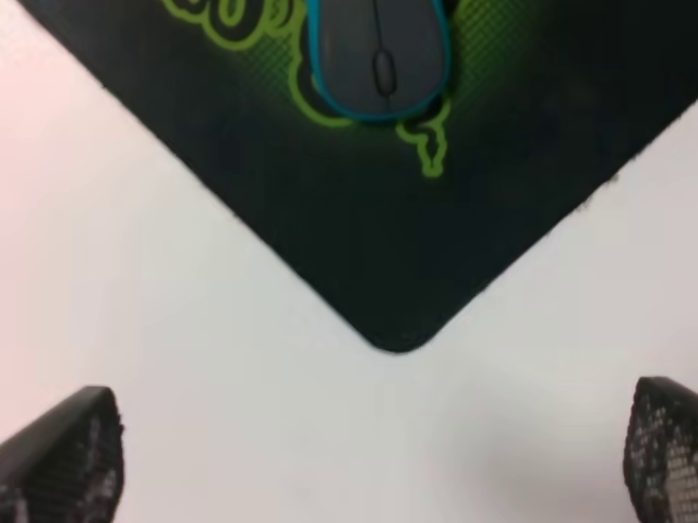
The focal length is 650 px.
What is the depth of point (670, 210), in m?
0.285
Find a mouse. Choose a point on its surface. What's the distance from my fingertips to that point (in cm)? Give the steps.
Where the fingertips would meet: pixel (372, 434), depth ≈ 12.0 cm
Mouse: pixel (378, 51), depth ≈ 26.0 cm
Forward = object depth − fingertip depth = 26.0 − 12.0 = 14.0 cm
Right of the fingertips ≈ 0.8 cm
Down from the fingertips ≈ -11.5 cm
Straight-line distance = √(forward² + right² + down²) = √(14.0² + 0.8² + (-11.5)²) = 18.1 cm
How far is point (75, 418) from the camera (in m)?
0.103
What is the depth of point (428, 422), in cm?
31.3
